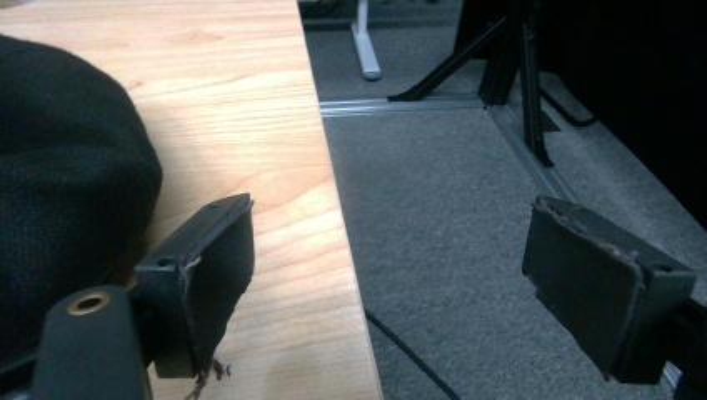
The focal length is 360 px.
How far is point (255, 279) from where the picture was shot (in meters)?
0.135

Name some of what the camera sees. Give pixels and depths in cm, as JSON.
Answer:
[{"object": "cap", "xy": [67, 167], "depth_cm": 10.1}, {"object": "grey floor", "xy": [442, 225], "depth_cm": 93.4}]

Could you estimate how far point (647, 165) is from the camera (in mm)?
1104

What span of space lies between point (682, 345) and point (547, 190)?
43.16 inches

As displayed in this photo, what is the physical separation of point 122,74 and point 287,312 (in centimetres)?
20.7

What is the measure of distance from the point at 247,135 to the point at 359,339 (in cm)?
12.4

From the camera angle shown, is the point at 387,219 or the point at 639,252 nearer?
the point at 639,252

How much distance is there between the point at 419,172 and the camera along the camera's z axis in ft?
3.516

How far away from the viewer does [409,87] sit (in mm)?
1380

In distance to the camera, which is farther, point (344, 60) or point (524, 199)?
point (344, 60)

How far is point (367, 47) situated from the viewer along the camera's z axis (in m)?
1.519

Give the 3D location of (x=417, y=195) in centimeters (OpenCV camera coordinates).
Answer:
(17.9, -1.0, 100.3)

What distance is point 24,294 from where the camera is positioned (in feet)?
0.296

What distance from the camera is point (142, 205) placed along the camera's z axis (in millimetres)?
119

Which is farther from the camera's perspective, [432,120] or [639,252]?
[432,120]

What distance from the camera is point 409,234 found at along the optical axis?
0.912 metres

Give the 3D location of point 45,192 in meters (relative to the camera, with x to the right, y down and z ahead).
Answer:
(-0.080, -0.002, 0.094)

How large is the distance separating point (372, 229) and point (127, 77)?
732mm
